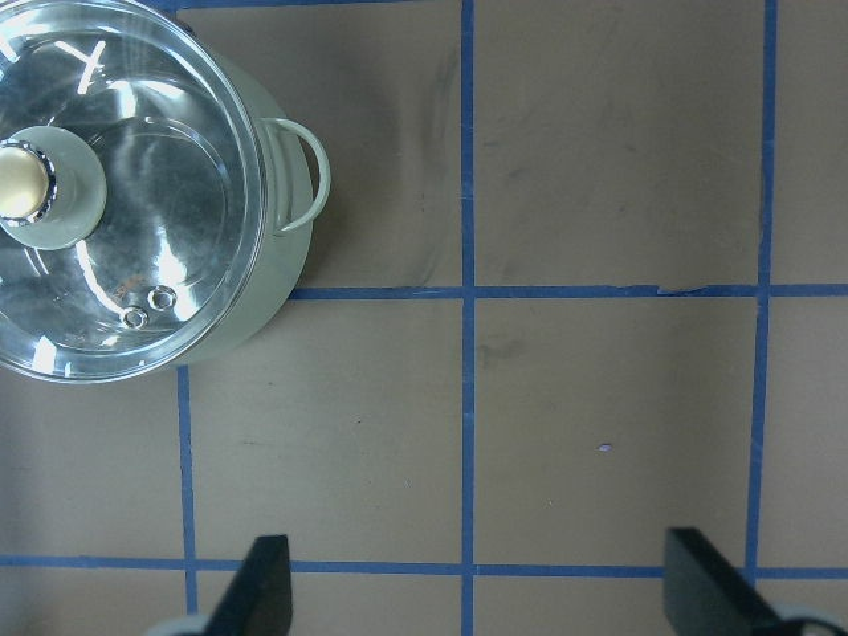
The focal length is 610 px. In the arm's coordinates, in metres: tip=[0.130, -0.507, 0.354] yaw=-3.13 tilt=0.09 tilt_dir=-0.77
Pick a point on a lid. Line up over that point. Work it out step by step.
Lid: pixel (134, 186)
Where the gripper would land: (469, 373)
Error right in the picture ~ -0.221 m
Error up in the picture ~ 0.143 m
Picture right, in the arm's axes = (cos(yaw), sin(yaw)) = (cos(-3.13), sin(-3.13)) = (-1.000, -0.012)
Picture up, in the arm's axes = (-sin(yaw), cos(yaw)) = (0.012, -1.000)
Move = error right * picture right + error up * picture up = -0.221 * (-1.000, -0.012) + 0.143 * (0.012, -1.000) = (0.223, -0.140) m
Goal = tip + move = (0.130, -0.507) + (0.223, -0.140) = (0.353, -0.647) m
Length of the move = sqrt(0.223**2 + (-0.140)**2) = 0.263 m
Lined up before moving (within 0.02 m)? 0.263 >= 0.02, so no
